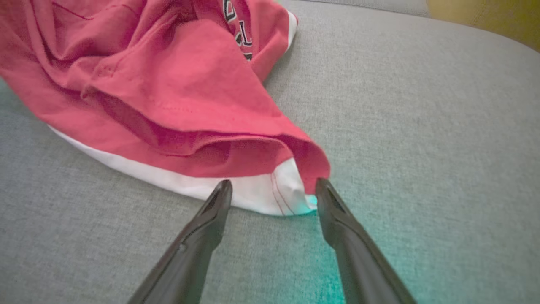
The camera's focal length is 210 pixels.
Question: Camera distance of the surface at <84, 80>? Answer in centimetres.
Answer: 11.8

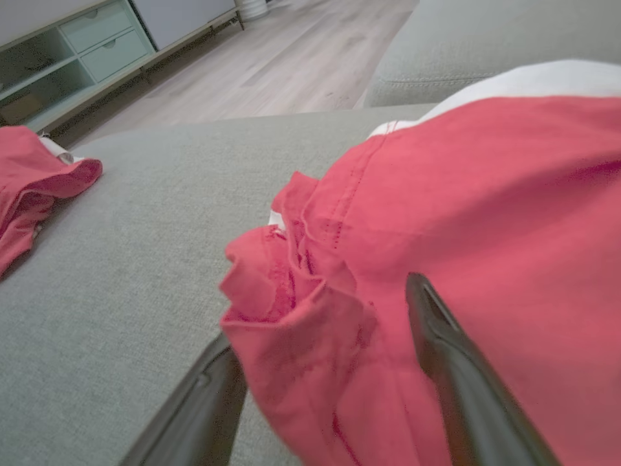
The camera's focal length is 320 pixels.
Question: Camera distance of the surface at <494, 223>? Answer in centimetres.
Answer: 9.5

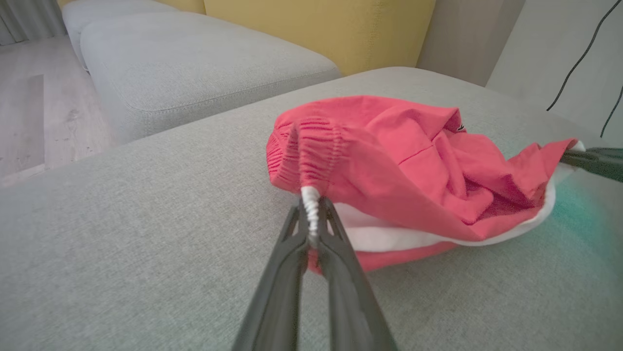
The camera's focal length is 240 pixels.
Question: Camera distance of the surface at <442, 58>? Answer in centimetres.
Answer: 78.7

